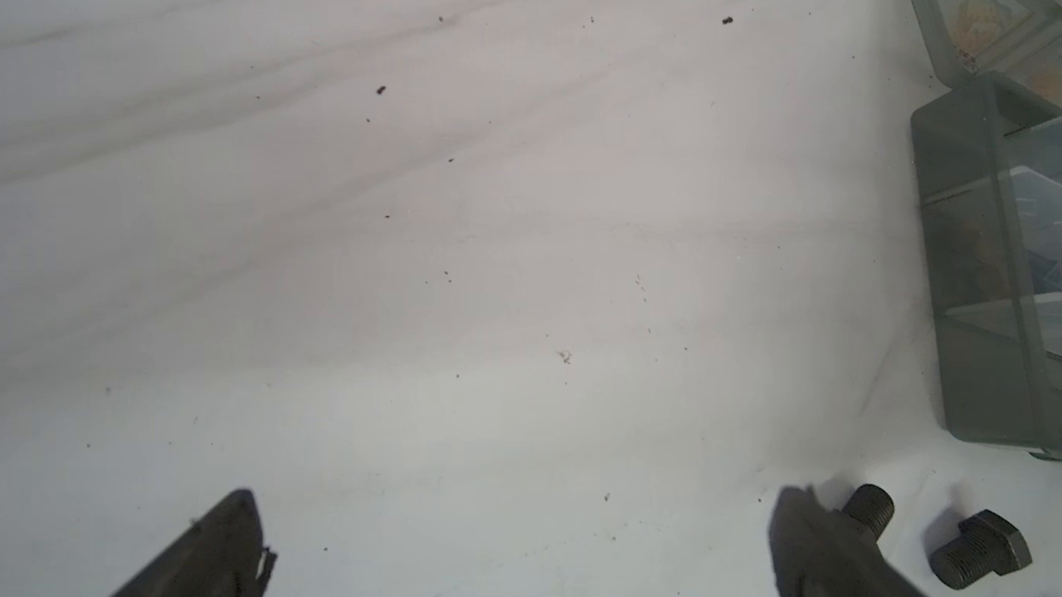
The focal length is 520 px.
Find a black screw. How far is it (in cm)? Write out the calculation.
Pixel: (986, 548)
Edge pixels: (931, 567), (1019, 532)
Apparent span = √((1019 - 931)² + (567 - 532)²) = 95 px
Real span ≈ 4.4 cm
Depth = focal length × real span / apparent span = 520 × 4.4 / 95 = 24.1 cm
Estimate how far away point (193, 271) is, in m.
0.17
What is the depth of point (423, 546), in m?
0.17
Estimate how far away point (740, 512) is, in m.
0.22
